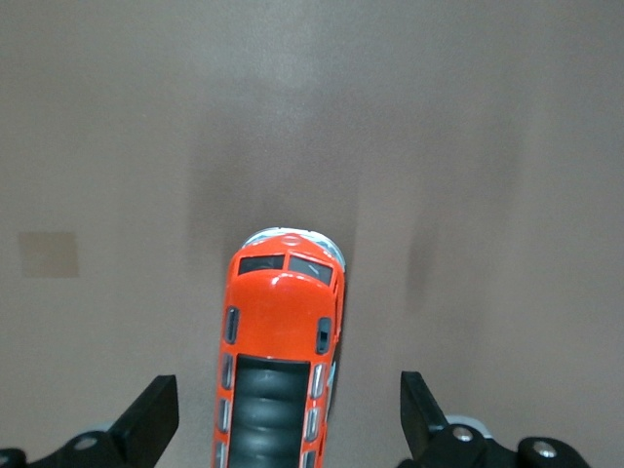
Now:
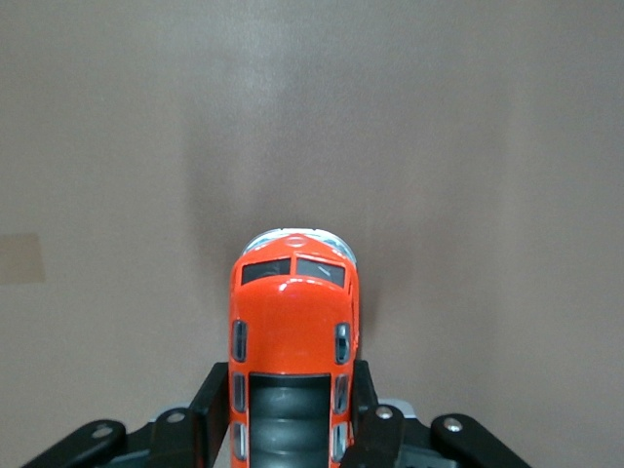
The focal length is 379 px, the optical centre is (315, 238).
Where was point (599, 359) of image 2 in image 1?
[582, 386]
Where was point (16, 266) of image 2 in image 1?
[52, 261]
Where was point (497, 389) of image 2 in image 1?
[486, 407]
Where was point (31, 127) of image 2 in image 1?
[78, 136]
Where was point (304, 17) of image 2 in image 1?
[334, 54]
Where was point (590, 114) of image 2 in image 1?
[589, 161]
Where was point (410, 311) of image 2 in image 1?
[411, 329]
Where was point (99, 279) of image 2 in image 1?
[128, 279]
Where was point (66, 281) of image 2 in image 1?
[97, 278]
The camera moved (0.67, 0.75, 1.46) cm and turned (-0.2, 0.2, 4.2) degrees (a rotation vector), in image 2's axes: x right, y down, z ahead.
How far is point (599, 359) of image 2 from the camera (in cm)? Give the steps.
Same point in image 1: (582, 386)
Lens distortion: small
Without the rotation = (582, 386) rotated by (0.2, -0.2, -4.2) degrees = (590, 364)
Shift in x = 590 − 599 = -9 px, too small to triangulate
Depth ≈ 17.4 cm
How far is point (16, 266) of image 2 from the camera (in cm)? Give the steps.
Same point in image 1: (52, 261)
Lens distortion: small
Without the rotation = (52, 261) rotated by (0.2, -0.2, -4.2) degrees = (52, 279)
Shift in x = 52 − 16 = 36 px
Pixels from centre = 52 − 315 = -263 px
Depth = (focal length × move right − pixels from centre × move ahead) / shift = (379 × 0.67 − (-263) × 1.46) / 36 = (253.93 − (-383.98)) / 36 = 637.91 / 36 = 17.7 cm
